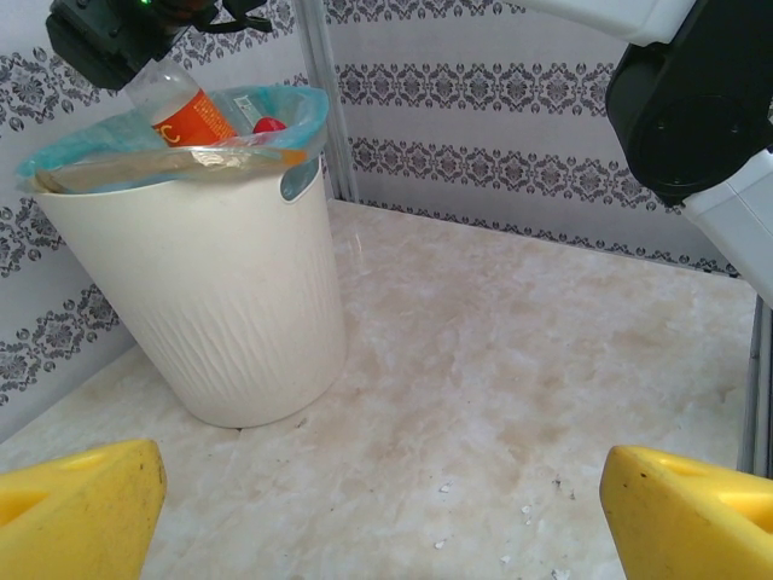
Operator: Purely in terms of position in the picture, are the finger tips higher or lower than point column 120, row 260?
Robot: lower
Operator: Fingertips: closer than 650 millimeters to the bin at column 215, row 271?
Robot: yes
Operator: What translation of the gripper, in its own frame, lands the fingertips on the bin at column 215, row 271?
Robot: left by 137 millimeters, down by 83 millimeters, forward by 290 millimeters
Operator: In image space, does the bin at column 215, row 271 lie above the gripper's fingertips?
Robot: yes
